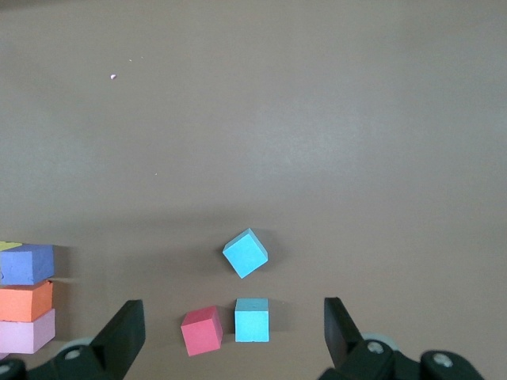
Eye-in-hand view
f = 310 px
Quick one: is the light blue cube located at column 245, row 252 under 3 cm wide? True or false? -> false
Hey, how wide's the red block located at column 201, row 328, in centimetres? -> Best guess: 7.1 cm.
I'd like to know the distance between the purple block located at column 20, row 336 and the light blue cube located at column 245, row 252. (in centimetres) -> Around 44.5 cm.
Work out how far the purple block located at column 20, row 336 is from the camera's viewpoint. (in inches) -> 22.0 in.
